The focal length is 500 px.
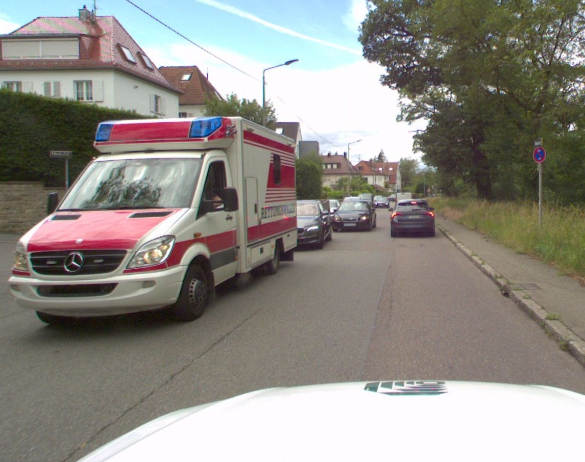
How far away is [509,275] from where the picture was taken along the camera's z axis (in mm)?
8322

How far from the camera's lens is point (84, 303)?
612 cm

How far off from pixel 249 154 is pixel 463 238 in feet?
32.7

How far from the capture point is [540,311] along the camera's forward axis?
18.8 ft

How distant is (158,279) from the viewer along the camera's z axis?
606 centimetres

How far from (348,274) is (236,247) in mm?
2678

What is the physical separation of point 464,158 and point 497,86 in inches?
498

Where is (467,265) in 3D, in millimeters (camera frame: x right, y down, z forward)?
(3932, 798, 10604)

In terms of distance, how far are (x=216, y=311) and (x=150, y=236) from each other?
151 cm

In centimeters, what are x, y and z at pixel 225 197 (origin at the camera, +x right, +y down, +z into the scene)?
(-90, -49, 748)

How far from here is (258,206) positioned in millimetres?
8894

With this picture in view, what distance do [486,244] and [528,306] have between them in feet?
27.9

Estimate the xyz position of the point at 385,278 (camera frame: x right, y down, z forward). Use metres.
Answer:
(1.77, 0.88, 9.22)

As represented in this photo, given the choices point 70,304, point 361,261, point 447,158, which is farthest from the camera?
point 447,158

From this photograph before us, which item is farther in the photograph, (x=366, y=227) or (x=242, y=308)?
(x=366, y=227)

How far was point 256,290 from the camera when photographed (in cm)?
842

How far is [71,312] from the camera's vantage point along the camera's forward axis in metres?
6.55

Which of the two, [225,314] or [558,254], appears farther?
[558,254]

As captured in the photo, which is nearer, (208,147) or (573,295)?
(573,295)

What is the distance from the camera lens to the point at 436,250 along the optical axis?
13675 mm

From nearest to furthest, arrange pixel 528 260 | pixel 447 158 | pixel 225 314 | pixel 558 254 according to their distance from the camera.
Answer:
pixel 225 314
pixel 558 254
pixel 528 260
pixel 447 158

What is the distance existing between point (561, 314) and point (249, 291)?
4.84 meters

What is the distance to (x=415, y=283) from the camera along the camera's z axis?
853 centimetres
